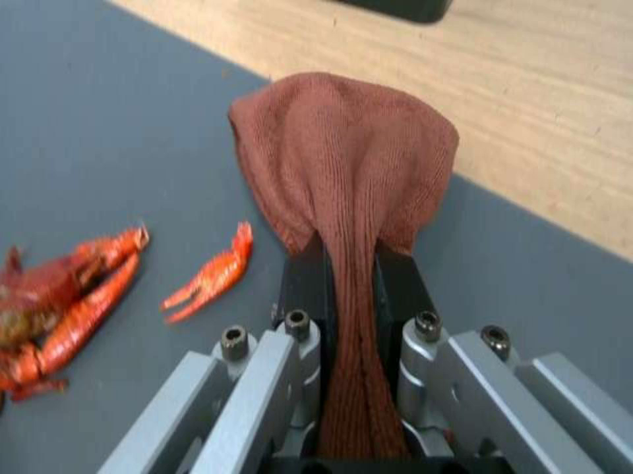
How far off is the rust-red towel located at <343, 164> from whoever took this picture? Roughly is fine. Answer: 129 mm
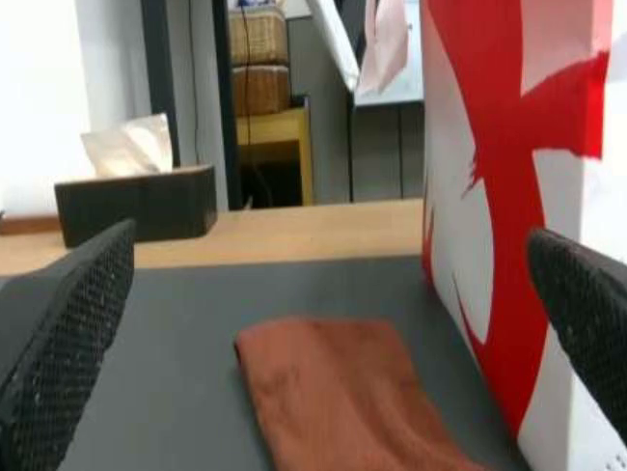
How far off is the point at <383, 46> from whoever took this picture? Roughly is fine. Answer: 280 mm
